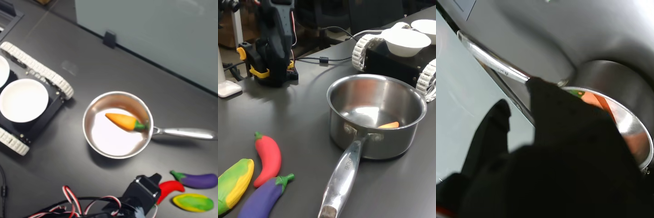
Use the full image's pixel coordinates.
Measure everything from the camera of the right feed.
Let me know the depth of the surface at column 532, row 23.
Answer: 34.4 cm
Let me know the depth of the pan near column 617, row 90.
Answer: 24.2 cm
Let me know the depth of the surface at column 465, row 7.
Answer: 40.5 cm
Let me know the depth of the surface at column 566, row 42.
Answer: 33.4 cm
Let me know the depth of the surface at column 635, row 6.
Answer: 21.4 cm
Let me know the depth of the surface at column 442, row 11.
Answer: 45.4 cm
